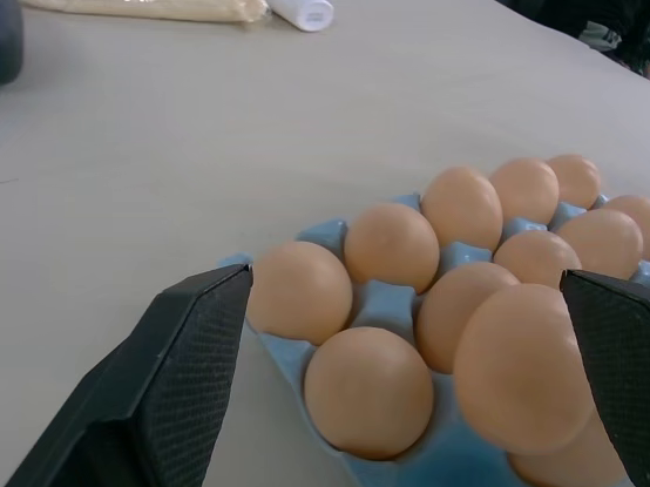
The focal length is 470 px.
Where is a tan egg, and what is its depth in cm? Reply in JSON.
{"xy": [368, 383], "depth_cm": 13.6}
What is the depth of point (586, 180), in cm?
27.4
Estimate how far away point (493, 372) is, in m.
0.122
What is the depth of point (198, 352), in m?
0.073
